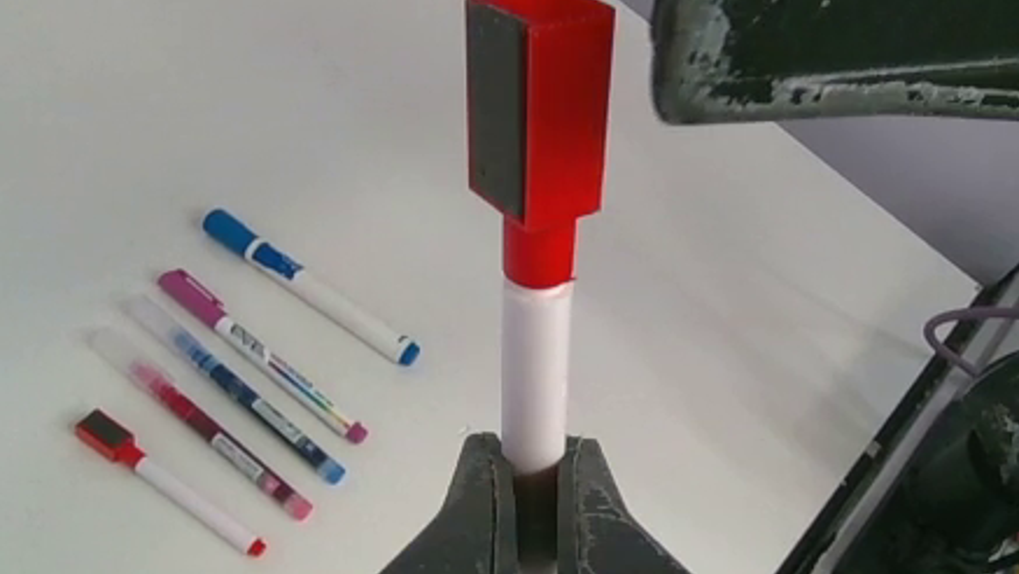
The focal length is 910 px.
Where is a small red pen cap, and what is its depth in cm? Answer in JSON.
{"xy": [544, 36], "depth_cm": 8.6}
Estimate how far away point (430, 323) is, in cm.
53.1
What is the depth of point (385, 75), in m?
0.652
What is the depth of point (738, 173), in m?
0.720
